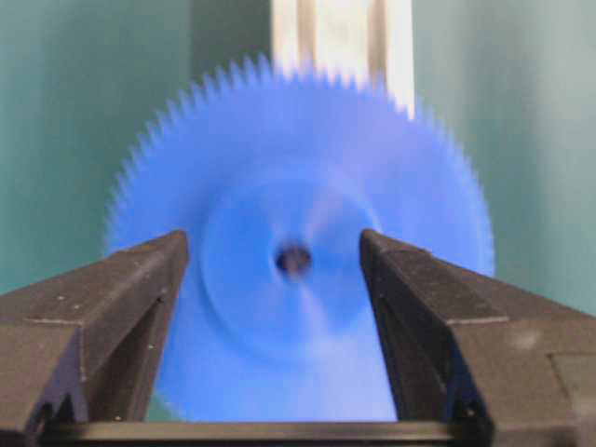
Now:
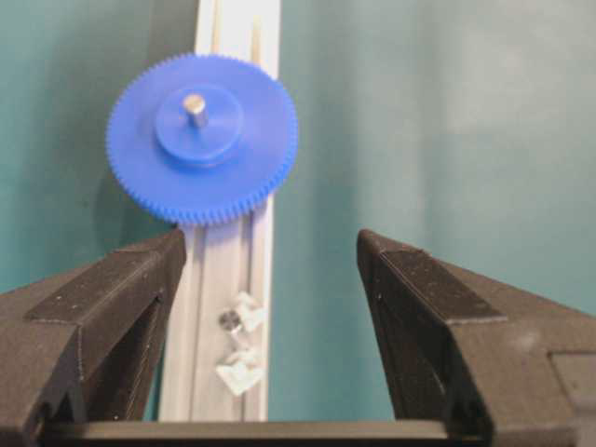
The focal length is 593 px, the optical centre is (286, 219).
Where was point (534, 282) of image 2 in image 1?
out of view
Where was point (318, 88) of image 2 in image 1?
[483, 64]
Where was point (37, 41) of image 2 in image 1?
out of view
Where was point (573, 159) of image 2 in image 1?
out of view
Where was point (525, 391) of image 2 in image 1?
on the gripper
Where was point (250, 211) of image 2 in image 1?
hidden
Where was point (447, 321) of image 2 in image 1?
on the gripper
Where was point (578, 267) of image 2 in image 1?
out of view
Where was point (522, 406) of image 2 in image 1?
on the gripper
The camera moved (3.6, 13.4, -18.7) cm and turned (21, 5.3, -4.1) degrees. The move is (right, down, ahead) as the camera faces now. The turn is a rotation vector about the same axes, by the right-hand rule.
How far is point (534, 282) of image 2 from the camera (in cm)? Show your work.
Match in image 1: out of view, so can't triangulate
Depth ≈ 37.0 cm
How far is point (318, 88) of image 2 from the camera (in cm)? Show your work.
Match in image 1: (483, 64)
Lens distortion: small
Without the rotation = (483, 64) rotated by (-21, -5.3, 4.1) degrees = (422, 298)
Disparity in y = 298 - 88 = 210 px
Pixels from centre = 298 - 219 = 79 px
Depth = (focal length × move down - pixels from centre × move ahead) / disparity = (593 × 13.4 - 79 × (-18.7)) / 210 = (7946.2 - (-1477.3)) / 210 = 9423.5 / 210 = 44.9 cm
